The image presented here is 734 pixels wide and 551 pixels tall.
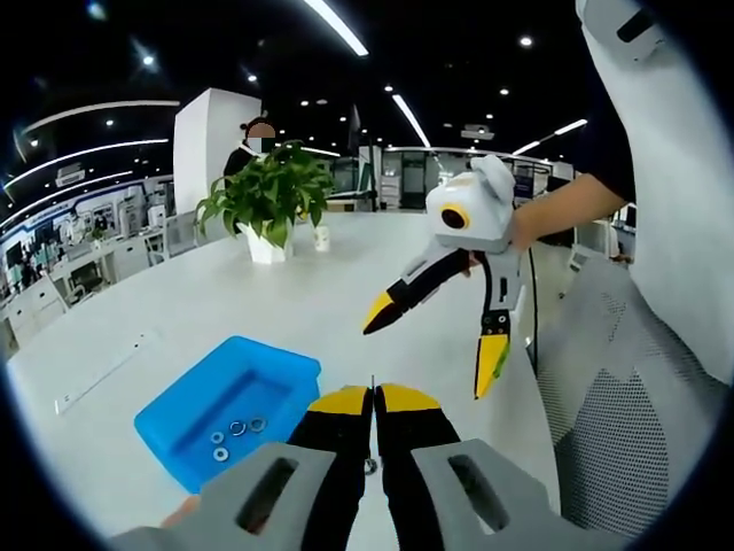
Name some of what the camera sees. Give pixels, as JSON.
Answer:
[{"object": "potted plant", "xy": [270, 207]}, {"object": "container", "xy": [173, 431]}]

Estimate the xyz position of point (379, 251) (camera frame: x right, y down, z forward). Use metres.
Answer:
(0.022, -0.078, 0.758)

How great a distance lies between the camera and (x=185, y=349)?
281 mm

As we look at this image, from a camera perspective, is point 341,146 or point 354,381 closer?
point 354,381

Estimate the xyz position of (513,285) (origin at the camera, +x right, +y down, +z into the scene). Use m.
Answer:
(0.126, 0.007, 0.191)

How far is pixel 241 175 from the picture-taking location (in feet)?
1.904

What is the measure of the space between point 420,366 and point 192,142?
3.709 m

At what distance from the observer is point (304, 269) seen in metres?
0.614

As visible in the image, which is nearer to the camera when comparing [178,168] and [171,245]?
[171,245]

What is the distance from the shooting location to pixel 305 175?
1.913ft

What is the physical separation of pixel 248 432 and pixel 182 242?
8.588 feet

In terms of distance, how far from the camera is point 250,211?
0.522m

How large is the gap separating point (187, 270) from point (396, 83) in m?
3.867

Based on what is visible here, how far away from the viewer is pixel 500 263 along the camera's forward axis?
0.198 m

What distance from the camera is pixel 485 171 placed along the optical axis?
0.593 ft

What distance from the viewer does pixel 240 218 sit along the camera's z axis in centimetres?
51.8

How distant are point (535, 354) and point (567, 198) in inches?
8.57

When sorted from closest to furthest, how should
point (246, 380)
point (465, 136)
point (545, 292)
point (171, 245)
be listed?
1. point (246, 380)
2. point (171, 245)
3. point (545, 292)
4. point (465, 136)
